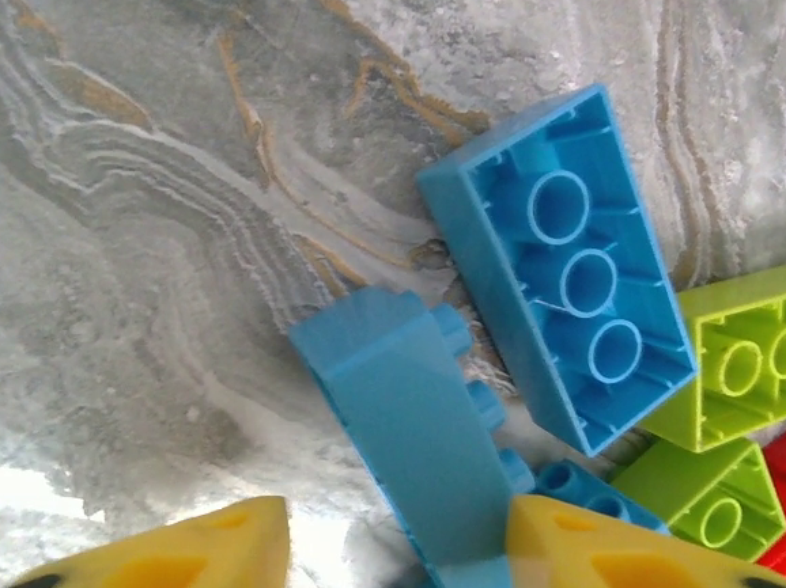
1. If I add a logo on one half, which half keeps it off the blue lego near (537, 208), right or left?
left
2. Suppose a bug flipped the camera feed horizontally. Would the long lime brick near (715, 500) then show up to the right or left of the blue brick near (565, 481)?
left
3. If you traced a finger across the picture starting from its left side, would it hit the blue lego near (537, 208) after the long lime brick near (715, 500)?
no
